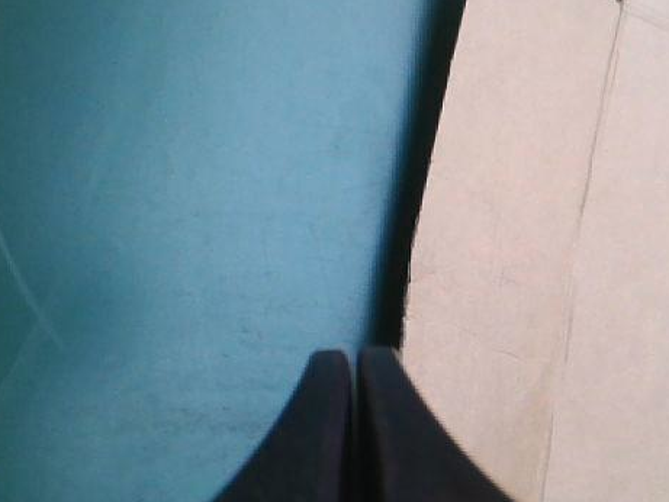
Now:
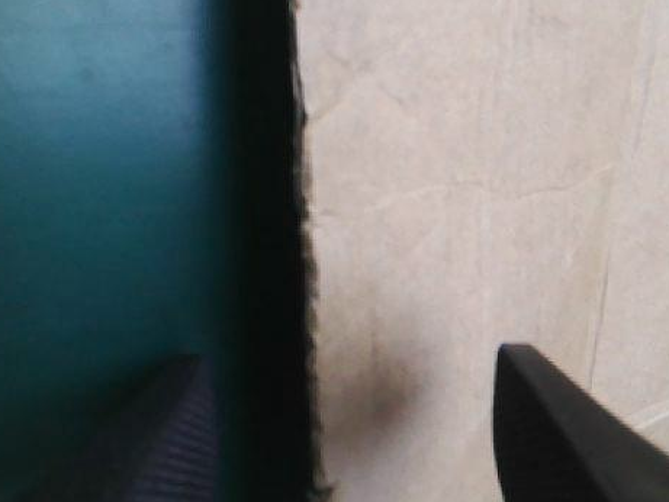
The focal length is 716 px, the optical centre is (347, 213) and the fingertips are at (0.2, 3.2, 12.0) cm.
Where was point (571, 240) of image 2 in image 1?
[523, 385]
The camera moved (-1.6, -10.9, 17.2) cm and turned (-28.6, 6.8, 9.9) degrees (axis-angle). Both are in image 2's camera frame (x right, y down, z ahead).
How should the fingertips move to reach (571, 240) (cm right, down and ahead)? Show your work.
In image 1: (523, 385)
Lens distortion: small
Corrected for the turn = (523, 385) rotated by (28.6, -6.8, -9.9) degrees = (431, -4)
Parallax in y = -4 - 240 = -244 px
Pixels from centre = -4 - 213 = -217 px
Depth = (focal length * move down - pixels from centre * move ahead) / parallax = (716 * (-10.9) - (-217) * 17.2) / (-244) = (-7804.4 - (-3732.4)) / (-244) = -4072 / (-244) = 16.7 cm
Right of the camera = (x - centre x) * depth / focal length = (571 - 347) * 16.7 / 716 = 5.2 cm
Down from the camera = (y - centre y) * depth / focal length = (240 - 213) * 16.7 / 716 = 0.6 cm
Offset = (right, down, depth) - fingertips = (5.2, 0.6, 16.7) - (0.2, 3.2, 12.0) = (5.0, -2.6, 4.7) cm
If I closed now, would that point be between the fingertips? no
